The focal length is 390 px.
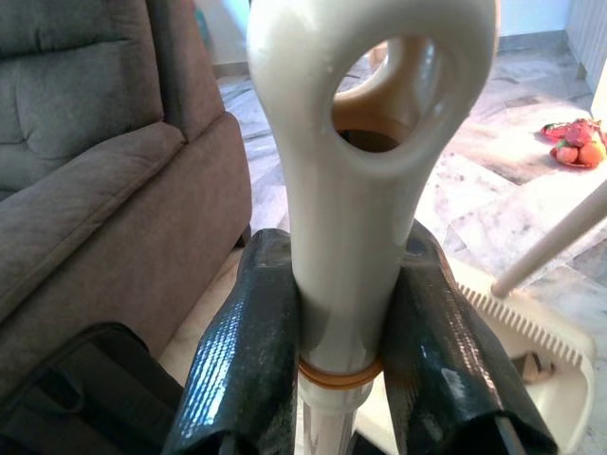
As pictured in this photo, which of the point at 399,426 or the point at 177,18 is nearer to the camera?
the point at 399,426

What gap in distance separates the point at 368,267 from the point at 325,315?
0.047 feet

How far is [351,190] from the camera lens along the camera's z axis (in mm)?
60

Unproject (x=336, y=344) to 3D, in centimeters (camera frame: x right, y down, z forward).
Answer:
(0.6, 2.5, 8.1)

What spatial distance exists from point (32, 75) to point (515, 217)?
1.339 metres

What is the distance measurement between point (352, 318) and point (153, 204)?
32.61 inches

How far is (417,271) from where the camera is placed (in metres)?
0.071

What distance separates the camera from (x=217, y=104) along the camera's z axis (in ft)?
3.383

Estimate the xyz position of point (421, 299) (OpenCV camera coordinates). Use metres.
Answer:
(0.019, 0.012, 0.063)

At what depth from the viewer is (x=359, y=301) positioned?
0.072m

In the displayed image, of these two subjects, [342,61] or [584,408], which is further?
[584,408]

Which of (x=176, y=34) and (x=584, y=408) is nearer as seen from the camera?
(x=584, y=408)

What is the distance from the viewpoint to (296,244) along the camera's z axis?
0.072 metres

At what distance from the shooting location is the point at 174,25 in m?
0.880

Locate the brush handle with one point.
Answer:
(365, 142)

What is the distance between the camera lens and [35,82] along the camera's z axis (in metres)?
0.849

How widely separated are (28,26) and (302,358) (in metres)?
1.015

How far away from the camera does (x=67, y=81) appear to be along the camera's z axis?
32.18 inches
